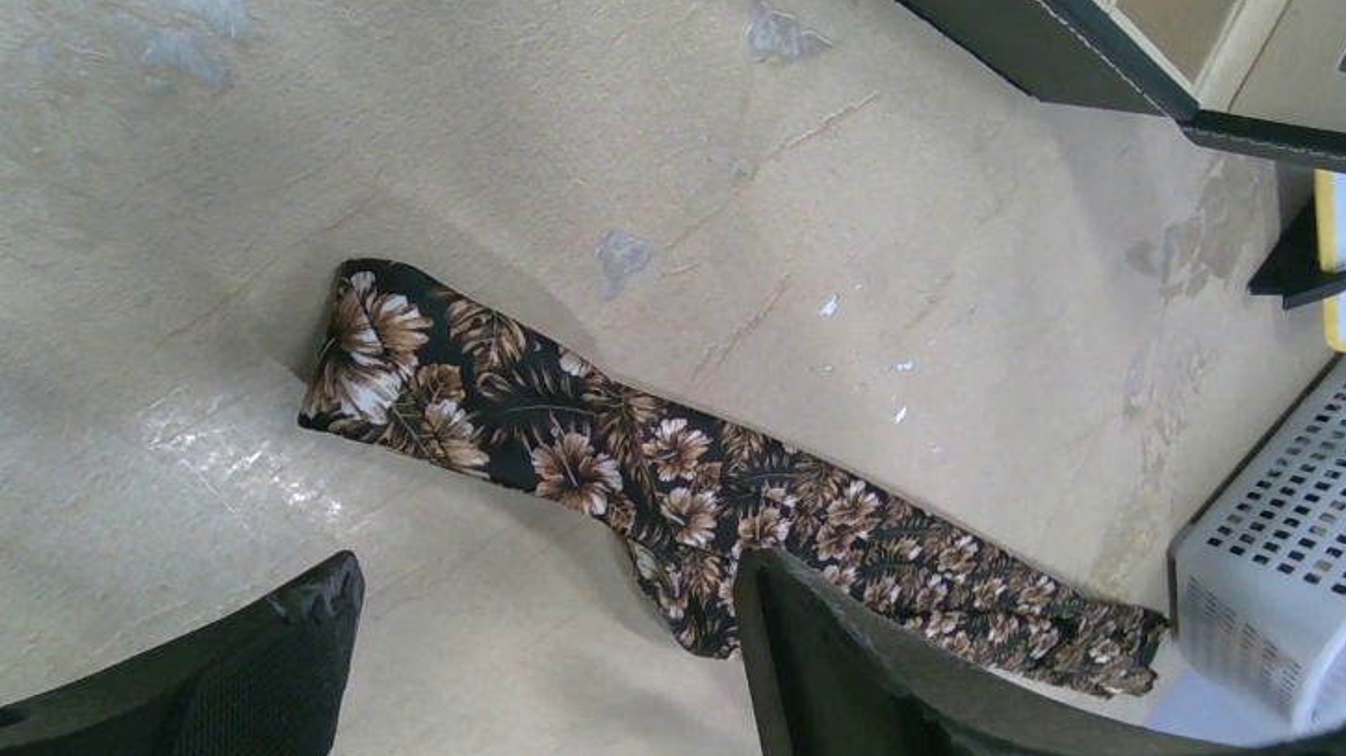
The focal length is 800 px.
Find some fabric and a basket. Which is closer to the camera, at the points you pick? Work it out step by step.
Fabric: pixel (444, 385), depth: about 18.6 cm
Basket: pixel (1280, 548), depth: about 49.3 cm
Compare the depths: 18.6 < 49.3
Closer to the camera: fabric
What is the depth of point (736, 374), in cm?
24.8
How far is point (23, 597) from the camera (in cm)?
16.6
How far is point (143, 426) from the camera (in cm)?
16.3
